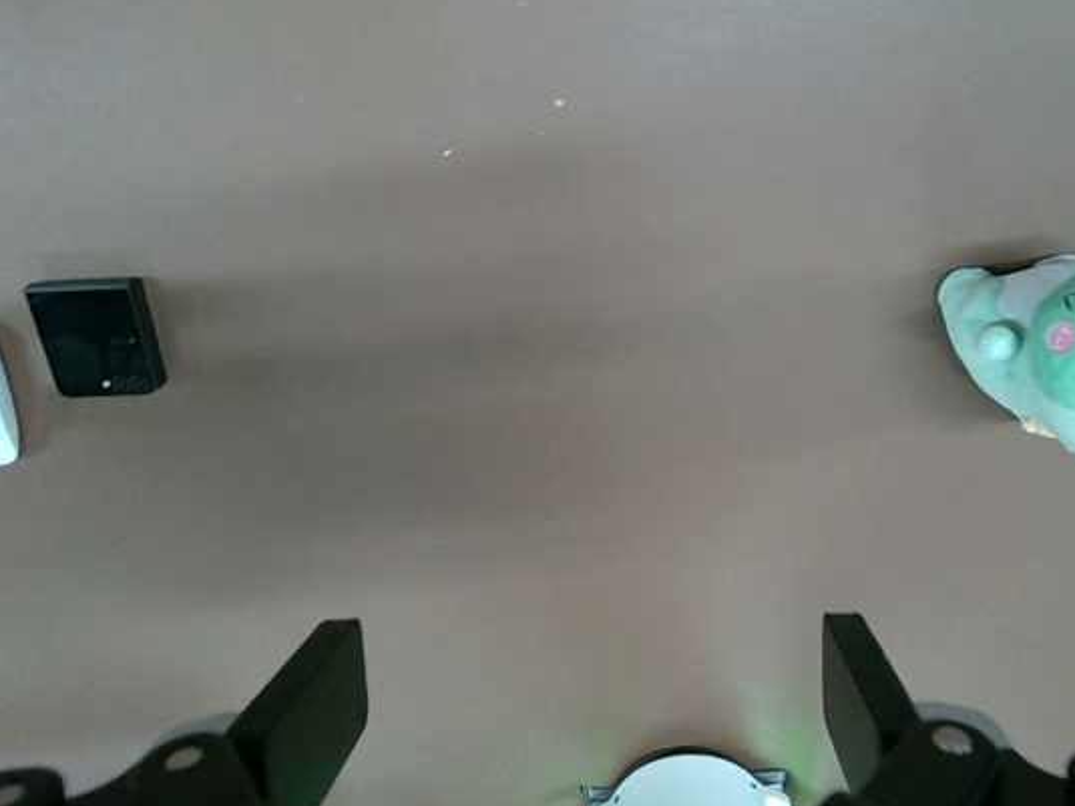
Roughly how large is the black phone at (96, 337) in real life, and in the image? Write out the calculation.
Physical size: about 8.5 cm
Endpoints: (82, 279), (111, 394)
Size in pixels = sqrt((111 - 82)^2 + (394 - 279)^2) = 119 px
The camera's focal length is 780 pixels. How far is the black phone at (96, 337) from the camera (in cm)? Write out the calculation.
Depth = focal length * physical size / size in pixels = 780 * 8.5 / 119 = 55.7 cm
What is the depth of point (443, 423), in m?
0.578
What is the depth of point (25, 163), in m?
0.508
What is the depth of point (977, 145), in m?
0.512
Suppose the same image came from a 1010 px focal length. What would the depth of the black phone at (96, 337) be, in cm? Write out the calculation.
Depth = focal length * physical size / size in pixels = 1010 * 8.5 / 119 = 72.1 cm
